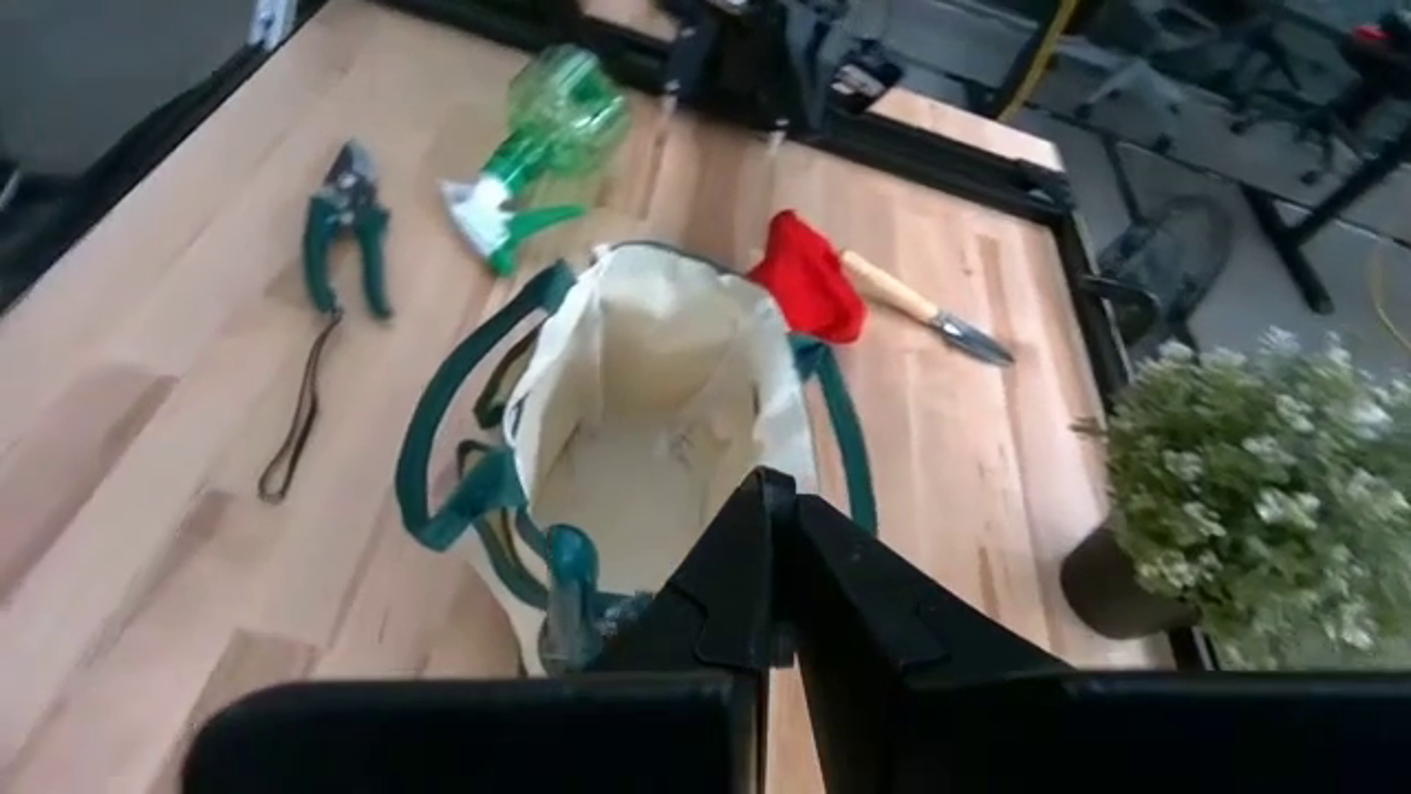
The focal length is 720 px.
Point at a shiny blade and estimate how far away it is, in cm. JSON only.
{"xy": [962, 334], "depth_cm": 60.6}
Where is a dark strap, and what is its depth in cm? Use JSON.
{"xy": [276, 477], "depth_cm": 37.6}
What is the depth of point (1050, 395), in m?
0.602
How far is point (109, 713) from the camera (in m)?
0.299
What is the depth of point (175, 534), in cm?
34.5
